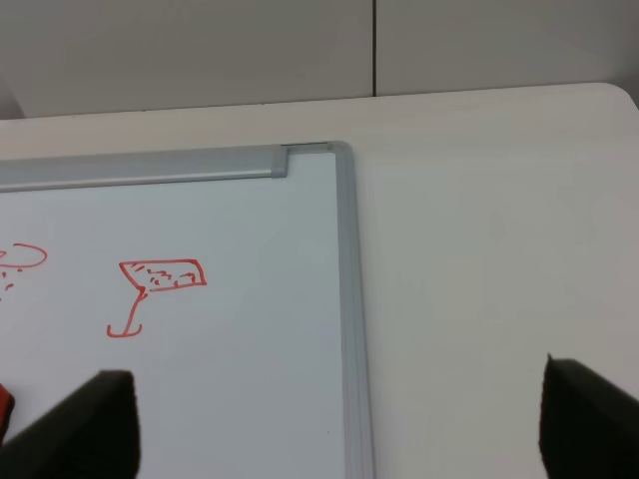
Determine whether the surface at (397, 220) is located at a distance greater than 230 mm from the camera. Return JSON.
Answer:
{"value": true}
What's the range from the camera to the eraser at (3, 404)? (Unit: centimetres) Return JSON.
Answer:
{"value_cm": 42.3}
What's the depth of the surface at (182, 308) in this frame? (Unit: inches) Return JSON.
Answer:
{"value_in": 19.0}
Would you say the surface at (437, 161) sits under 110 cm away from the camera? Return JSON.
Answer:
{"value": true}
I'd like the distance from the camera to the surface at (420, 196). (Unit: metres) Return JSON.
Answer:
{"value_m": 0.563}
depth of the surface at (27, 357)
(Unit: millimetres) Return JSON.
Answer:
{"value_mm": 461}
